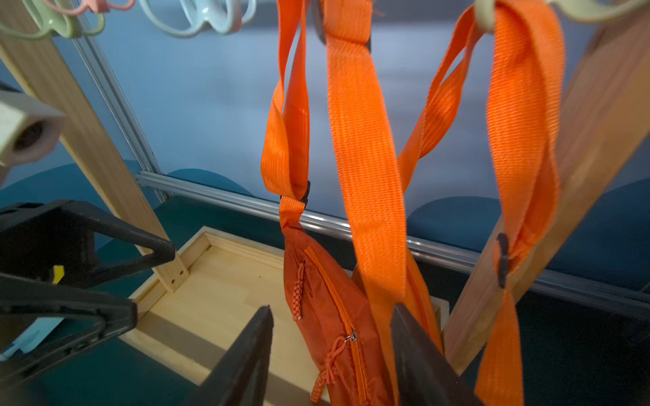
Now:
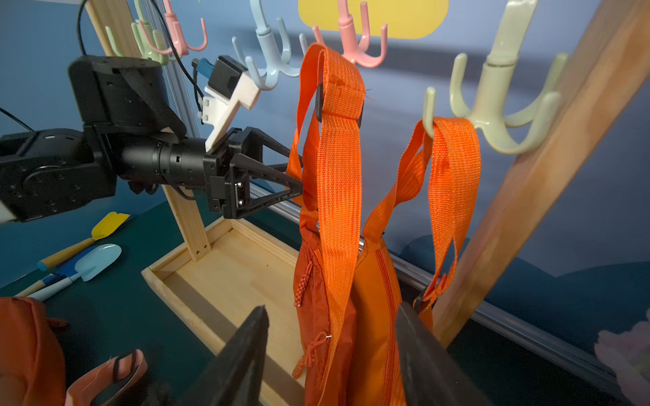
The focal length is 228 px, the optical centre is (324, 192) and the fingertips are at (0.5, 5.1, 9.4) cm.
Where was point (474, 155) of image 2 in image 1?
[556, 38]
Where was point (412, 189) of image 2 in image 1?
[434, 135]
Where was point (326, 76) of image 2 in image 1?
out of view
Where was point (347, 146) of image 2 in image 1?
[363, 80]
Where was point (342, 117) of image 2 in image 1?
[348, 41]
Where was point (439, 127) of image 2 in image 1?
[505, 5]
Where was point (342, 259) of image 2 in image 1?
[381, 232]
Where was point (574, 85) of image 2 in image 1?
out of view
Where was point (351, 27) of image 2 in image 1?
out of view
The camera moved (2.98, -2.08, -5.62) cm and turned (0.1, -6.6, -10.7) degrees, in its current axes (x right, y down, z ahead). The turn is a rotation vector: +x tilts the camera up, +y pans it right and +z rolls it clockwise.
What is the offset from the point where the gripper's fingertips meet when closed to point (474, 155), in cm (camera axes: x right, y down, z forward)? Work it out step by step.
In image 1: (556, 38)
Lens distortion: small
Corrected for the turn = (556, 38) rotated by (-0.1, 6.6, 10.7) degrees = (647, 71)
Parallax in x = 647 - 474 = 173 px
Pixels from centre = 647 - 324 = 323 px
Depth = (focal length × move right - pixels from centre × move ahead) / parallax = (228 × 2.98 - 323 × (-5.62)) / 173 = (679.44 - (-1815.26)) / 173 = 2494.7 / 173 = 14.4 cm
Right of the camera ≈ 9.5 cm
Down from the camera ≈ -2.2 cm
Offset = (right, down, depth) - fingertips = (9.5, -2.2, 14.4) - (0.5, 5.1, 9.4) = (9.0, -7.3, 5.0) cm
Between the fingers? no
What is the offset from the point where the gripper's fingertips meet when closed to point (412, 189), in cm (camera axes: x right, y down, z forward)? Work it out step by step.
In image 1: (434, 135)
Lens distortion: small
Corrected for the turn = (434, 135) rotated by (-0.1, 6.6, 10.7) degrees = (478, 157)
Parallax in x = 478 - 412 = 66 px
Pixels from centre = 478 - 324 = 154 px
Depth = (focal length × move right - pixels from centre × move ahead) / parallax = (228 × 2.98 - 154 × (-5.62)) / 66 = (679.44 - (-865.48)) / 66 = 1544.92 / 66 = 23.4 cm
Right of the camera = (x - centre x) × depth / focal length = (412 - 324) × 23.4 / 228 = 9.0 cm
Down from the camera = (y - centre y) × depth / focal length = (189 - 192) × 23.4 / 228 = -0.3 cm
Offset = (right, down, depth) - fingertips = (9.0, -0.3, 23.4) - (0.5, 5.1, 9.4) = (8.5, -5.4, 14.0) cm
Between the fingers? no
